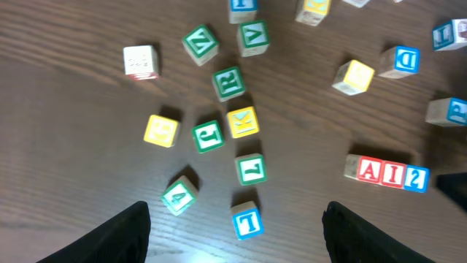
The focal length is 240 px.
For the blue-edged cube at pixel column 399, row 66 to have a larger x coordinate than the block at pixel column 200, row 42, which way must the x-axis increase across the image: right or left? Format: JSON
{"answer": "right"}
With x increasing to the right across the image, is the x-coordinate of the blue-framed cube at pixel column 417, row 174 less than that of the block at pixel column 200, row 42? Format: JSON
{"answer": "no"}
